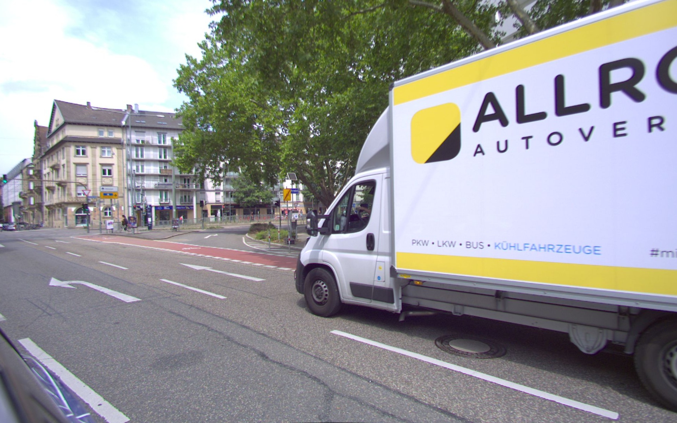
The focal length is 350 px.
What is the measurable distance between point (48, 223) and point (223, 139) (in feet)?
232

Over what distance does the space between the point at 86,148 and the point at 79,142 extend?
1.48m

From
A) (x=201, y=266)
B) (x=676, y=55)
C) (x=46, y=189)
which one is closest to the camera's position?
(x=676, y=55)

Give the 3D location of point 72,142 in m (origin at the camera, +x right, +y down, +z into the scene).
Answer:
(-46.52, -11.66, 62.74)

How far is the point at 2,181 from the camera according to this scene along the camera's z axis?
3488cm

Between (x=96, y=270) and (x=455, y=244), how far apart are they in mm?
10576

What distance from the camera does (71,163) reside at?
206 feet

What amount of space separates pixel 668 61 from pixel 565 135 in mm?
751

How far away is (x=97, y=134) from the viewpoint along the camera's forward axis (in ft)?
212

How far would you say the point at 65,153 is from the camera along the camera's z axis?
63339mm

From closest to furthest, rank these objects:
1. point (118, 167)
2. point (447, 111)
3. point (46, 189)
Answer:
point (447, 111) < point (118, 167) < point (46, 189)

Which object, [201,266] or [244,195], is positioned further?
[244,195]

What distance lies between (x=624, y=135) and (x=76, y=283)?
33.5 feet

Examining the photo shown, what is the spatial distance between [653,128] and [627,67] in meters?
0.49

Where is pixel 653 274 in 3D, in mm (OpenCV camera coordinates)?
(2340, 456, 2567)

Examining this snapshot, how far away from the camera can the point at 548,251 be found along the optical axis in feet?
9.93

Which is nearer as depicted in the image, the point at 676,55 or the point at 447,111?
the point at 676,55

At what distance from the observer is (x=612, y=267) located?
8.99 feet

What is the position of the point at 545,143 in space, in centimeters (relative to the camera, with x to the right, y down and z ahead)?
(185, -57, 308)

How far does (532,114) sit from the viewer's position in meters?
3.14

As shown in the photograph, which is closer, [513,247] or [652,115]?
[652,115]

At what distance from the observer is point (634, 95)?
2658mm

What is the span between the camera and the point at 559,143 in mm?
3008
